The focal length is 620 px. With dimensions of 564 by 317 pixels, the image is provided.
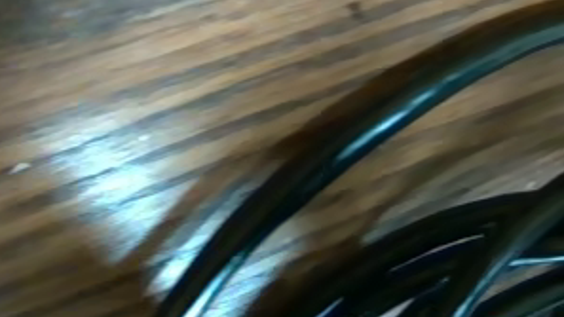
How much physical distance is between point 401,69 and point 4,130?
43 millimetres

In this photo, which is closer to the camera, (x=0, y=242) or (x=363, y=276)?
(x=0, y=242)

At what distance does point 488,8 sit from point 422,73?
11 millimetres

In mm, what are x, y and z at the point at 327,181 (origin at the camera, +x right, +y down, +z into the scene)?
(6, 3, 75)

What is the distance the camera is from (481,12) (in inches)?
2.81

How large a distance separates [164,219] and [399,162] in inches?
1.26

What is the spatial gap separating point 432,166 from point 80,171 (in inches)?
1.85

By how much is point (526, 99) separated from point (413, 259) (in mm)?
28

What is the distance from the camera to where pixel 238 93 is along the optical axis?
2.58 inches

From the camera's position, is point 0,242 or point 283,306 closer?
point 0,242

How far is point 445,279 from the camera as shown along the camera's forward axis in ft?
0.29

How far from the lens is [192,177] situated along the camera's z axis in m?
0.07

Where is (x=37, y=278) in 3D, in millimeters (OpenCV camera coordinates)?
(-27, 13, 70)

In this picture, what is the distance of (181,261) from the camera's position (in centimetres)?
7.8

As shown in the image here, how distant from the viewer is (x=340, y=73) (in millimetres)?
69

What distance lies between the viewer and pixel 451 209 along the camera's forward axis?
0.09 meters

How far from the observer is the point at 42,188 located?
64 millimetres

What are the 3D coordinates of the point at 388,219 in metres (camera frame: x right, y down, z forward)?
(0.016, 0.009, 0.089)

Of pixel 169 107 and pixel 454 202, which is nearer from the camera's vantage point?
pixel 169 107

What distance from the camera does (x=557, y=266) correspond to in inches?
3.88
